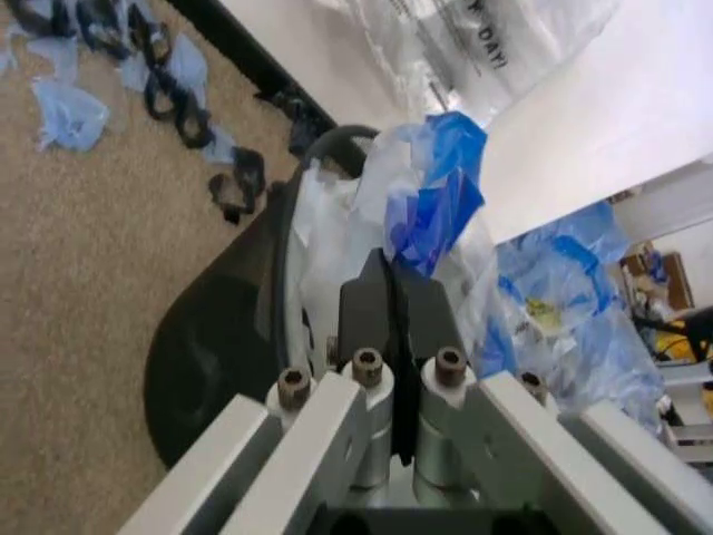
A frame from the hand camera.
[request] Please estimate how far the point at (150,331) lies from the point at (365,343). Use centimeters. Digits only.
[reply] 35.5
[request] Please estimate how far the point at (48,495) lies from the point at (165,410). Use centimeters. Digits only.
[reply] 9.5
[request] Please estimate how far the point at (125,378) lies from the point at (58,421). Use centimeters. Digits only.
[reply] 5.6
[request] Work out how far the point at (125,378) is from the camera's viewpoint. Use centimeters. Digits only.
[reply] 35.2
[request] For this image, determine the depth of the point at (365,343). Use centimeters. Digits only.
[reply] 9.9
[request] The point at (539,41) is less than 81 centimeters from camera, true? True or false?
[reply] true
